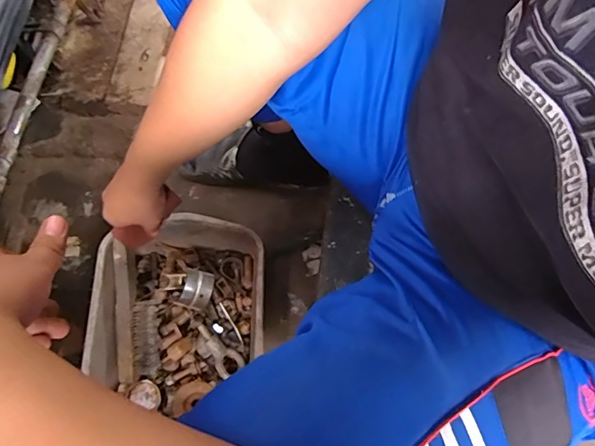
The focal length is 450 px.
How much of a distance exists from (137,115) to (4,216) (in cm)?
31.0

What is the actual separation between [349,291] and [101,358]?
1.456ft

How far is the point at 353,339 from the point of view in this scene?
12.75 inches

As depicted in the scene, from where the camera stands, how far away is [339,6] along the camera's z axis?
0.34m

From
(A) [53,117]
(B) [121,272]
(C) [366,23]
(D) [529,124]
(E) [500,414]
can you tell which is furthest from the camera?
(A) [53,117]

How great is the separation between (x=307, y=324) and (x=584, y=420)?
0.23 m

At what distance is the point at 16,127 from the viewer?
786 millimetres

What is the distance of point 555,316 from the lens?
12.37 inches

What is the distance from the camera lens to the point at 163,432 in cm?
21.1

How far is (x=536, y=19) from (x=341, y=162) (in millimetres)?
306

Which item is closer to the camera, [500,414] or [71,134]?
[500,414]

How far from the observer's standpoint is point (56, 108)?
93.8 cm

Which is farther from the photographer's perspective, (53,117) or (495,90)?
(53,117)

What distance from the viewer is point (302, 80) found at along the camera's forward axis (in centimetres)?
44.9

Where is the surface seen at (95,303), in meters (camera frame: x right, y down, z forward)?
(-0.305, 0.122, 0.682)

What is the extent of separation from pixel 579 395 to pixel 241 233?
1.664ft

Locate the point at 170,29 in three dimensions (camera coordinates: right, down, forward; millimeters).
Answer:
(-274, -418, 1002)

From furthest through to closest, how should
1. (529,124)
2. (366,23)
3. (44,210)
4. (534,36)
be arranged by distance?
(44,210)
(366,23)
(529,124)
(534,36)

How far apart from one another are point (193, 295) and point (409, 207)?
0.41 m

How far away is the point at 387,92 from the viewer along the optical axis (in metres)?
0.44

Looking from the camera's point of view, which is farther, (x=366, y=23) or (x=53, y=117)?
(x=53, y=117)

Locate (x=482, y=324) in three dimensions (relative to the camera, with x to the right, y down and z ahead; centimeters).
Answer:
(14.5, 8.0, 34.7)

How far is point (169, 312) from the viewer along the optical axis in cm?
73.1
